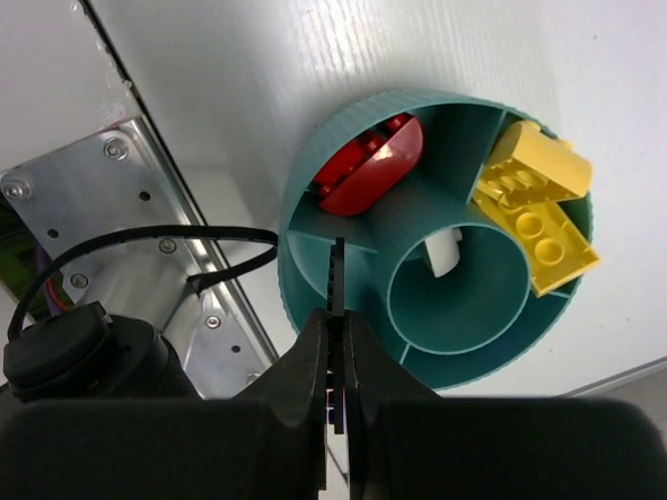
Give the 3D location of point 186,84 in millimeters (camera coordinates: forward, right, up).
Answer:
(247, -81, 92)

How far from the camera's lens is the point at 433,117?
235 mm

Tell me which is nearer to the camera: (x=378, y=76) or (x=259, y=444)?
(x=259, y=444)

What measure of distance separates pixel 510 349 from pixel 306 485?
20.3 centimetres

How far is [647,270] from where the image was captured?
0.33 meters

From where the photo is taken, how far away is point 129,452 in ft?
0.10

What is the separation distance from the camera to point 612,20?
0.26m

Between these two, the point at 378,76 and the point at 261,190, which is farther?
the point at 261,190

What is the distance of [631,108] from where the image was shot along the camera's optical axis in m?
0.28

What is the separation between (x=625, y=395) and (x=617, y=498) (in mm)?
482

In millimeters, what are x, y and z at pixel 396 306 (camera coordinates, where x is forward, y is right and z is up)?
(206, 29, -26)

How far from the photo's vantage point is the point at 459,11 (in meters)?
0.25

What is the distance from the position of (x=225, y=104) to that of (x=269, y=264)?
104mm

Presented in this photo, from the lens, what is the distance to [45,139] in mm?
247

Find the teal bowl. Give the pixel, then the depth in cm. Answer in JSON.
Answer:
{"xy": [472, 368], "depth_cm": 23.7}

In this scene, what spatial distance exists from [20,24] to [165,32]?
2.67 inches

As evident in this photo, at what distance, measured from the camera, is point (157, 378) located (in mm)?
164
